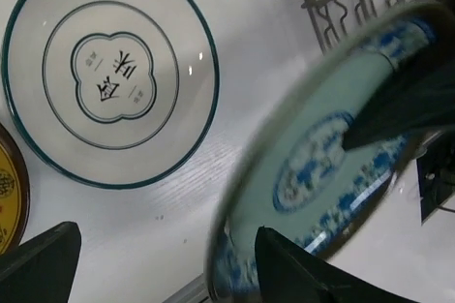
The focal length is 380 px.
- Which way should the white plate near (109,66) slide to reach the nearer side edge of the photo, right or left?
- Left
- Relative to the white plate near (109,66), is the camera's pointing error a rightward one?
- Yes
